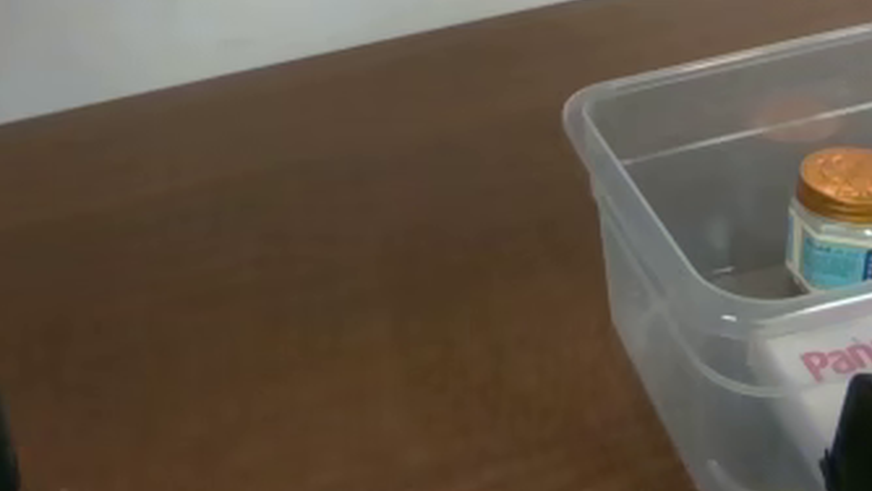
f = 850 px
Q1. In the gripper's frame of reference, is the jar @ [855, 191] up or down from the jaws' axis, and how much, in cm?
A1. Down 8.7 centimetres

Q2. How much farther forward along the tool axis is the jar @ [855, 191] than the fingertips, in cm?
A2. 19.9 centimetres

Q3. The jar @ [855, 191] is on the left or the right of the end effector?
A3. Right

